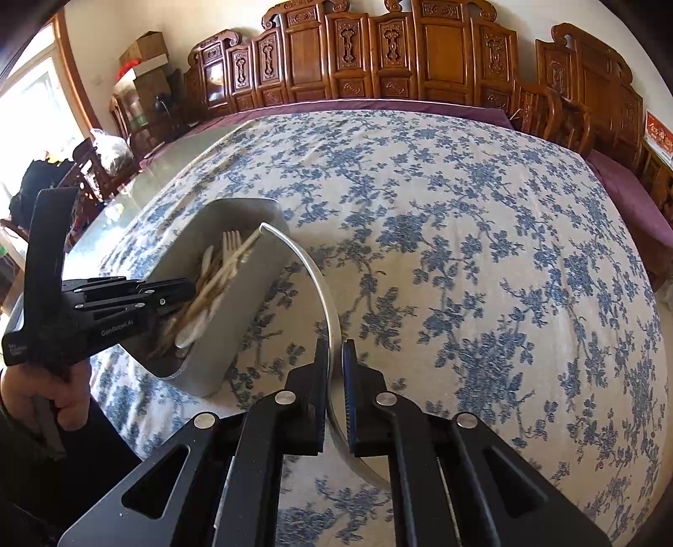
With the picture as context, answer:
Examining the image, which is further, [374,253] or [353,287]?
[374,253]

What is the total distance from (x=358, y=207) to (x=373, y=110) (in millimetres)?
422

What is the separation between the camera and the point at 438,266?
0.795 ft

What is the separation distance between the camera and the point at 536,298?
20.1 centimetres

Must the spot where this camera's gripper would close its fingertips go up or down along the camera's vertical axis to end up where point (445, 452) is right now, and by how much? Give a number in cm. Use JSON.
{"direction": "down", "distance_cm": 1.7}

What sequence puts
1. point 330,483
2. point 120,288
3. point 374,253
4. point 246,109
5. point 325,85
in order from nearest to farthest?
point 330,483 → point 120,288 → point 374,253 → point 325,85 → point 246,109

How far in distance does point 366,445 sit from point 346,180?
35.0cm

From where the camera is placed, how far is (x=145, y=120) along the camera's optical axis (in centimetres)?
115.8

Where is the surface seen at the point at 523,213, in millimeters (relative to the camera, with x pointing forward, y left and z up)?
(269, -250, 93)

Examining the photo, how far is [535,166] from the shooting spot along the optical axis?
0.336 metres

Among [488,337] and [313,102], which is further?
[313,102]

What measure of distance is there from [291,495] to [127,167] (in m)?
2.024

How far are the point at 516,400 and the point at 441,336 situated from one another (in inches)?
3.47

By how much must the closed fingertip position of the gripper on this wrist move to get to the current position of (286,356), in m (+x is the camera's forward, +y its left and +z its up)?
(0.084, 0.043, -0.025)

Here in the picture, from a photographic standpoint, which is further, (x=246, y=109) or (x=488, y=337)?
(x=246, y=109)

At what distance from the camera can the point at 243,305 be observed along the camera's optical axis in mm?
218

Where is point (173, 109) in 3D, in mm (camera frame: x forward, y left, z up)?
(1241, 1137, 1224)

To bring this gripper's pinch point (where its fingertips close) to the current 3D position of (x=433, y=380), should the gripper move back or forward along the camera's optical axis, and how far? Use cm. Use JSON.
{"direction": "forward", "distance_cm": 5.1}

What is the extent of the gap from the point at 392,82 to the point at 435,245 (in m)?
1.145

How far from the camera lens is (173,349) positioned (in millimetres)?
228

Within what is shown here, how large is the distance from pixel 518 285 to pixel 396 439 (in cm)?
22.8

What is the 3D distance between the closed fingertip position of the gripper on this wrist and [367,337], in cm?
8.7

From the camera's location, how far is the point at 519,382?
161 millimetres

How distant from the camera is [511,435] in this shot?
13.8 centimetres

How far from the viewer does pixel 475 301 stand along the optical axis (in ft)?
0.700

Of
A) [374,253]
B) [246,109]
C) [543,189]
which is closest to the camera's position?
[374,253]

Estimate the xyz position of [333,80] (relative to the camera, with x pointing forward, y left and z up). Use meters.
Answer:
(1.020, 0.007, 1.034)
